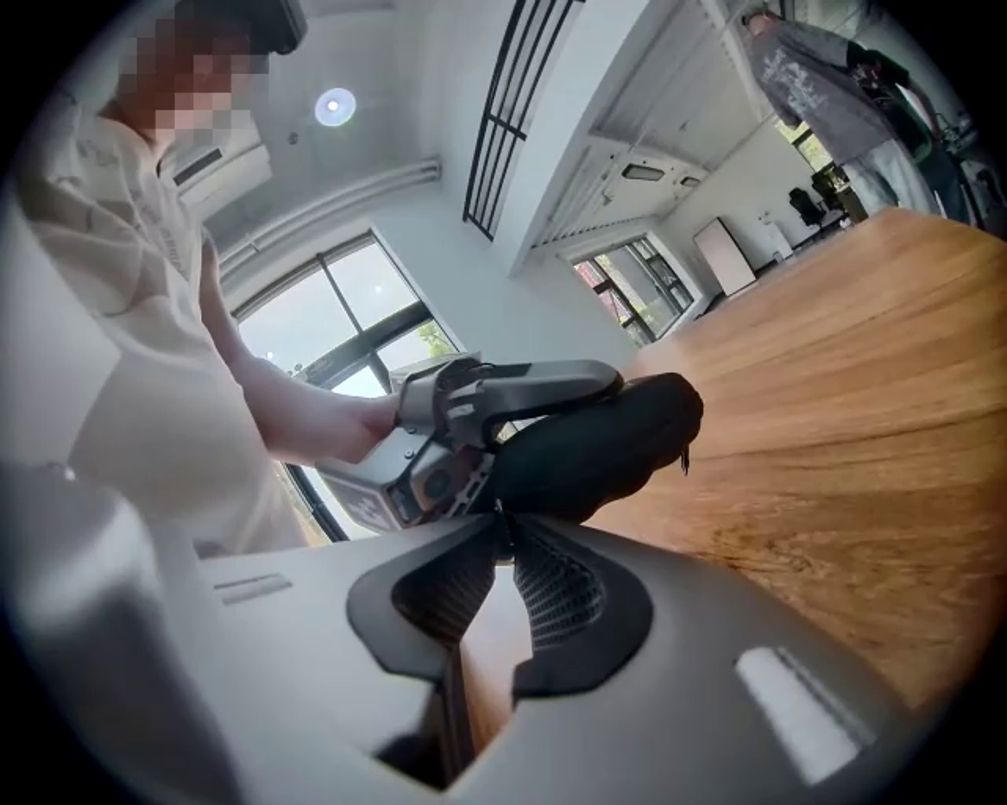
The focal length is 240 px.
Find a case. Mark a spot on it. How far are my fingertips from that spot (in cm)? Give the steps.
Where the fingertips would meet: at (492, 510), depth ≈ 10.7 cm
Case: at (616, 433), depth ≈ 9.8 cm
Ahead = object depth - fingertip depth = 9.8 - 10.7 = -0.9 cm
Right of the fingertips ≈ 5.5 cm
Down from the fingertips ≈ -3.8 cm
Straight-line distance = √(ahead² + right² + down²) = √((-0.9)² + 5.5² + (-3.8)²) = 6.7 cm
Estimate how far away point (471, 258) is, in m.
2.907
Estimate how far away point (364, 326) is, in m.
2.712
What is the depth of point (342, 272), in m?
2.744
